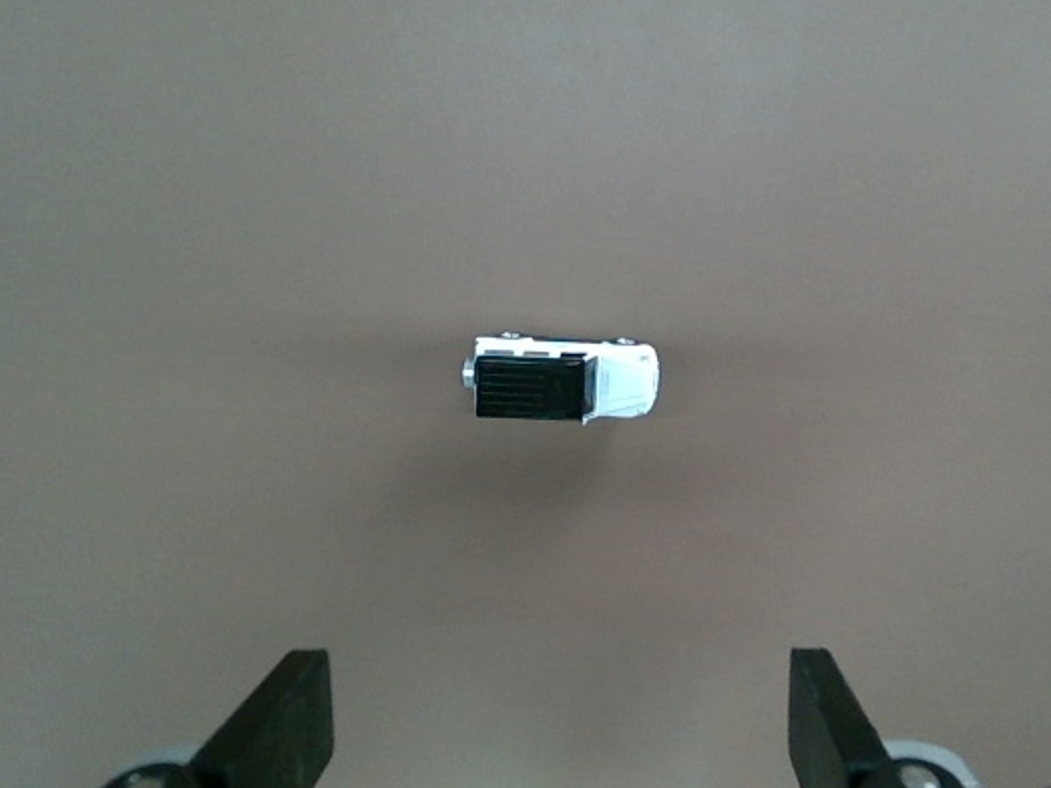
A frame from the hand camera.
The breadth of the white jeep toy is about 2.1 in.
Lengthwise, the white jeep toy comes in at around 5.1 in.
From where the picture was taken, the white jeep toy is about 19.8 in away.
